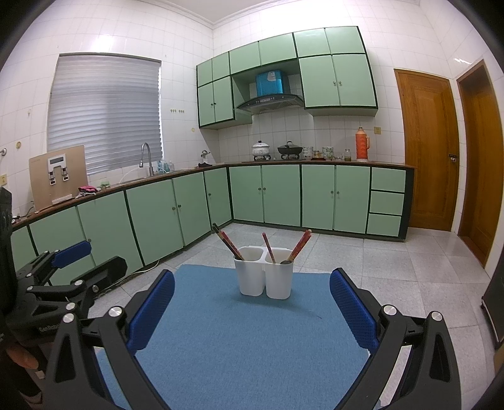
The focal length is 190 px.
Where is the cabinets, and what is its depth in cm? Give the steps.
Position in the image: (318, 196)
Edge pixels: (301, 197), (333, 197)
Apparent size = 333 - 301 = 32 px
Actual size ~ 33.7 cm
Depth = focal length * actual size / apparent size = 190 * 33.7 / 32 = 200.1 cm
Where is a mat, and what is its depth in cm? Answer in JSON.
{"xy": [252, 341], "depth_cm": 35.4}
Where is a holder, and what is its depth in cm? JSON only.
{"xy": [265, 274], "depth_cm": 47.5}
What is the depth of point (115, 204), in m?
1.215
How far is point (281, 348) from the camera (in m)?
0.327
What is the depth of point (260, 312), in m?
0.439
